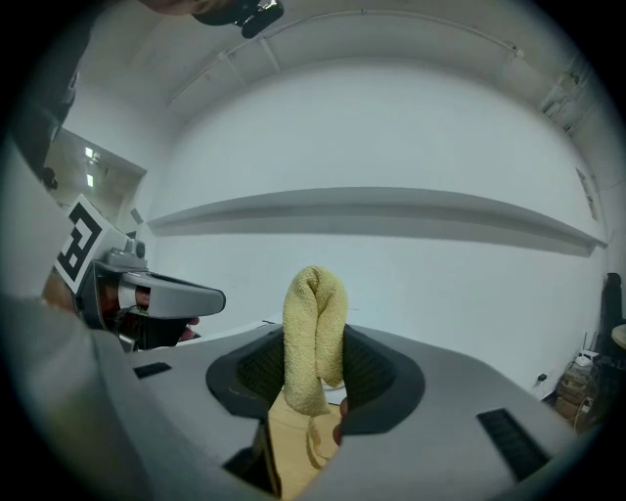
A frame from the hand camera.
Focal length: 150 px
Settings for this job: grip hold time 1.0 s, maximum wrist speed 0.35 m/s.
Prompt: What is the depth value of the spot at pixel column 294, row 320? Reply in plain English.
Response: Along the camera's viewing axis, the spot at pixel column 294, row 320 is 0.089m out.

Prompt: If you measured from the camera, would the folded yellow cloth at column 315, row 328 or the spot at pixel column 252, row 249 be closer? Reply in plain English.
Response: Between the folded yellow cloth at column 315, row 328 and the spot at pixel column 252, row 249, the one closer to the camera is the folded yellow cloth at column 315, row 328.

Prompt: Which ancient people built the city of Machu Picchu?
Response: Machu Picchu was built by the Inca.

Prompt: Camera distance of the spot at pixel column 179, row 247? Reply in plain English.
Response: The spot at pixel column 179, row 247 has a depth from the camera of 1.027m.

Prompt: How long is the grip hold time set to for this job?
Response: 1.0 s

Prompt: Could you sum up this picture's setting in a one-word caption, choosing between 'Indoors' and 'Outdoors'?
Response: Indoors

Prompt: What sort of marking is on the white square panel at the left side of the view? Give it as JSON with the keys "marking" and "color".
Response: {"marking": "blocky square fiducial-style marker", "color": "black"}

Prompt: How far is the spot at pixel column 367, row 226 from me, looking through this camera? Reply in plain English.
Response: The distance from the camera to the spot at pixel column 367, row 226 is 0.668m.

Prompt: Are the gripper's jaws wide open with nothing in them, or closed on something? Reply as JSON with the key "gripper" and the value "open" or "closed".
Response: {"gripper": "closed"}

